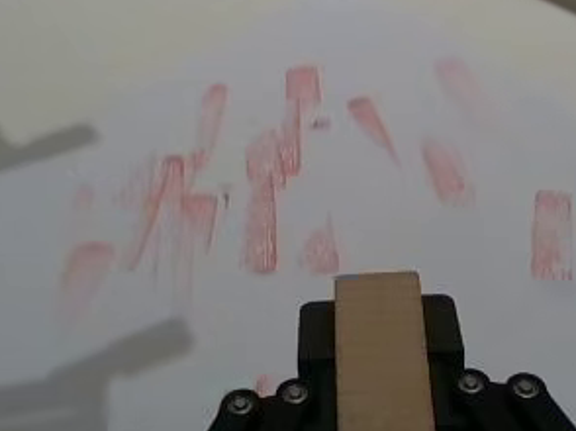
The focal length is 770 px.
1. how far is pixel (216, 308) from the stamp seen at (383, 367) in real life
It comes to 8.6 cm.
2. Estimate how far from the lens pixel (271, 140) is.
Its depth is about 26.6 cm.
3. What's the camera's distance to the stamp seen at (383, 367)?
About 15.3 cm from the camera.
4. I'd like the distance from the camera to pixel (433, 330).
About 15.8 cm.
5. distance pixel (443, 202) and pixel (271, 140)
~6.3 cm
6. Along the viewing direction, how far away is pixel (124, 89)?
Maybe 28.1 cm.
